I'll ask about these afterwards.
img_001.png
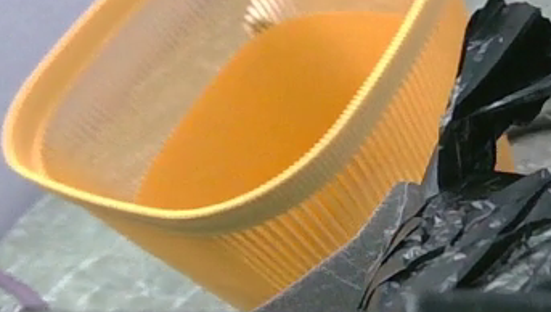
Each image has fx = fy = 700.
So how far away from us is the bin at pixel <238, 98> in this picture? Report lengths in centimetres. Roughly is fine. approx. 57 centimeters
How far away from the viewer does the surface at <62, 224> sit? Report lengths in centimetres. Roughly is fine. approx. 90 centimeters
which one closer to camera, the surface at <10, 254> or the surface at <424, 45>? the surface at <424, 45>
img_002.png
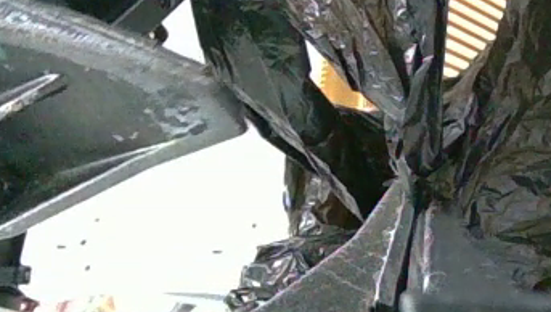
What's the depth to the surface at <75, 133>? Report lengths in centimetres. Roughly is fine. approx. 16 centimeters
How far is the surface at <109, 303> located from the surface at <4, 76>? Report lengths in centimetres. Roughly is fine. approx. 38 centimeters
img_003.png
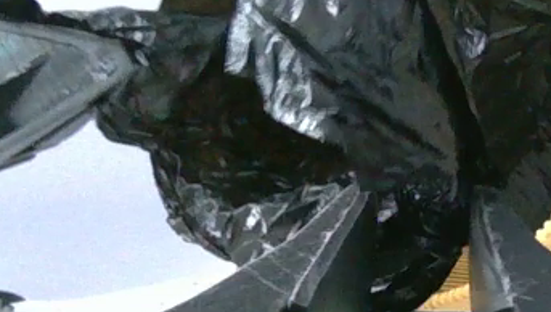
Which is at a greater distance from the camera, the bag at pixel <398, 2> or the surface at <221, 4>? the surface at <221, 4>
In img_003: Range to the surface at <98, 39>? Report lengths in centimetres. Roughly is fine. approx. 29 centimeters
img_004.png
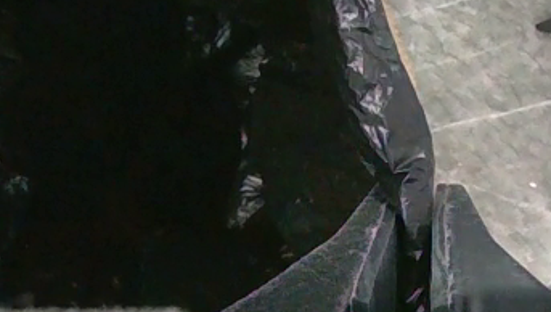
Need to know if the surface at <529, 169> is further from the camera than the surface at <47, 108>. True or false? true
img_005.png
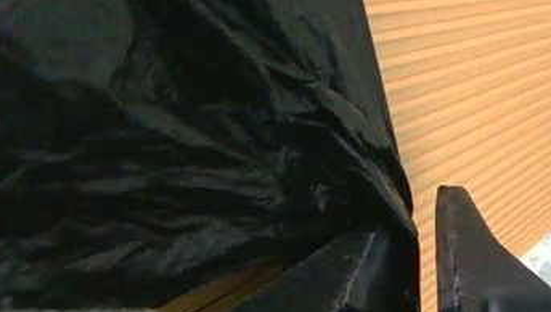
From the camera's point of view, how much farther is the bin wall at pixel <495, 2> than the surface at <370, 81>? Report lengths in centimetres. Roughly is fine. approx. 5 centimeters
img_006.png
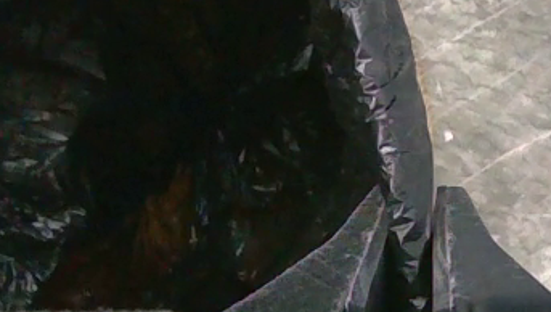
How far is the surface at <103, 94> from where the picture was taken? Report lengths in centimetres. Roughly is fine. approx. 30 centimeters
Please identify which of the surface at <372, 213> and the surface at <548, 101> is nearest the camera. the surface at <372, 213>
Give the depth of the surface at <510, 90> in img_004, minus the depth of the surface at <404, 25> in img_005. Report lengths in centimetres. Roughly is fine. 27 centimeters
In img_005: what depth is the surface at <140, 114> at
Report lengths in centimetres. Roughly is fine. approx. 11 centimeters
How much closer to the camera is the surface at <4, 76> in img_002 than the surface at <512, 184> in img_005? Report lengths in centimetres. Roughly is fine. 5 centimeters
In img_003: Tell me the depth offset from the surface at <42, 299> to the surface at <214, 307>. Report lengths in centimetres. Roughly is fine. approx. -75 centimeters
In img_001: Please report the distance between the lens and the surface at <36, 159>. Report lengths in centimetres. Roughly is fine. approx. 44 centimeters
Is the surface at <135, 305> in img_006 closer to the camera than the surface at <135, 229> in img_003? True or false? true
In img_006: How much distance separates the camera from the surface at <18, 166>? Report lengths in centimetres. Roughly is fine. approx. 30 centimeters
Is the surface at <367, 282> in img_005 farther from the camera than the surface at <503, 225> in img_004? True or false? false
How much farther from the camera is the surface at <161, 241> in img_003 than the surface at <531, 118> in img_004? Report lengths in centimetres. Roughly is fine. 45 centimeters
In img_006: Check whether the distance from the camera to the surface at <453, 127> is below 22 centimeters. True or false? false
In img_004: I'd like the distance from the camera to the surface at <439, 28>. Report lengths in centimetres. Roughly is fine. approx. 42 centimeters
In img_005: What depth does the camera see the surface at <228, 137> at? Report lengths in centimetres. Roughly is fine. approx. 11 centimeters
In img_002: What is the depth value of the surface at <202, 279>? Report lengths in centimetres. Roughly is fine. approx. 52 centimeters
